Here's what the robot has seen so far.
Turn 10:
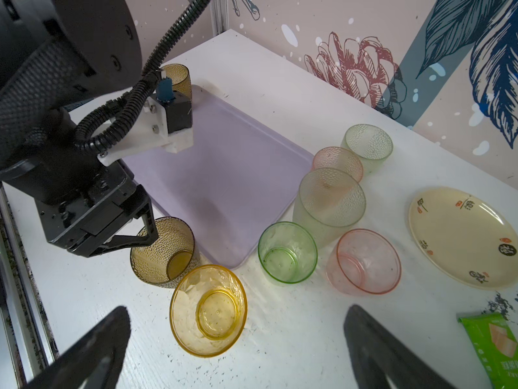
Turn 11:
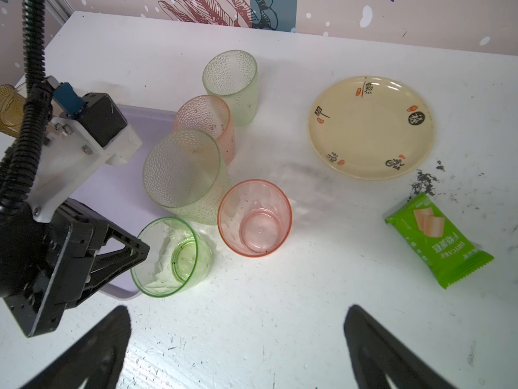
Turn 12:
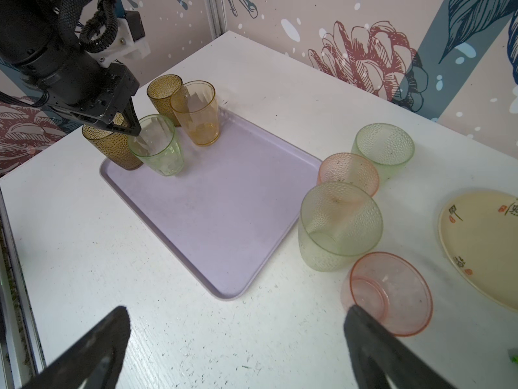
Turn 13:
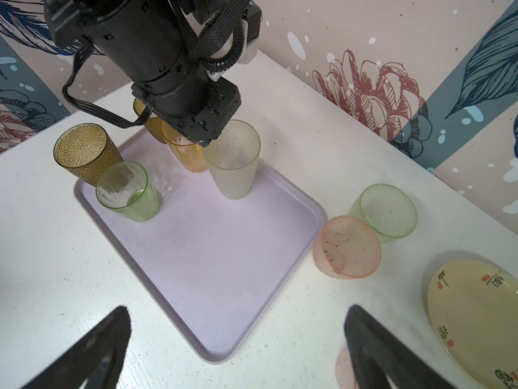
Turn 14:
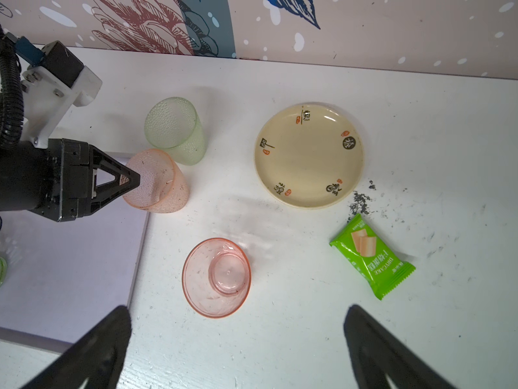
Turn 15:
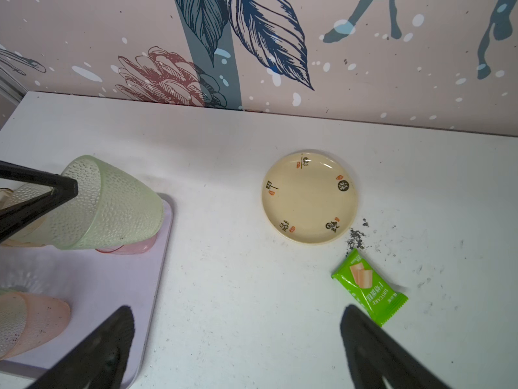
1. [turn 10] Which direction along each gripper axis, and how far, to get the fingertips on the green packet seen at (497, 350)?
31.3 centimeters to the right, 19.2 centimeters down and 8.8 centimeters forward.
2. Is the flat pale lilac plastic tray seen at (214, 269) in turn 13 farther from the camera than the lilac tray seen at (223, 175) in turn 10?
No.
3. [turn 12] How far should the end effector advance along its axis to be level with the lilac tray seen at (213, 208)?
26.2 centimeters.
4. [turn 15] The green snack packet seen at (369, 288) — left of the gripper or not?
No.
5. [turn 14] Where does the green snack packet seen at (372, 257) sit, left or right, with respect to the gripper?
Right.
